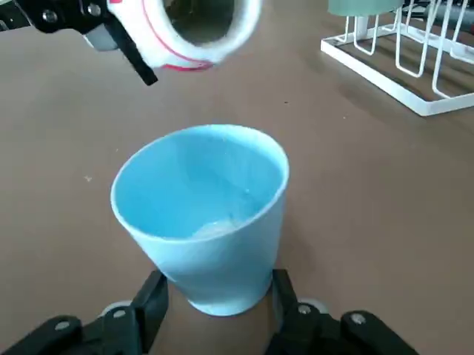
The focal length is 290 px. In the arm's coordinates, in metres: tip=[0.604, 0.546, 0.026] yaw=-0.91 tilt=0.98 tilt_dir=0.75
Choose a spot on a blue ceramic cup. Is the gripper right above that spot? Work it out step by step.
Blue ceramic cup: pixel (198, 197)
Spot straight below the gripper: (227, 295)
Error right in the image ≈ -0.013 m
Error up in the image ≈ 0.039 m
Image right, in the arm's axes = (cos(yaw), sin(yaw)) = (cos(-0.91), sin(-0.91)) = (0.614, -0.790)
Image up, in the arm's axes = (-sin(yaw), cos(yaw)) = (0.790, 0.614)
Move = error right × image right + error up × image up = -0.013 × (0.614, -0.790) + 0.039 × (0.790, 0.614) = (0.023, 0.034) m
Target = tip + move = (0.604, 0.546) + (0.023, 0.034) = (0.627, 0.580) m
Distance to move = √(0.023² + 0.034²) = 0.041 m
Lined up (within 0.02 m)? 0.041 ≥ 0.02, so no
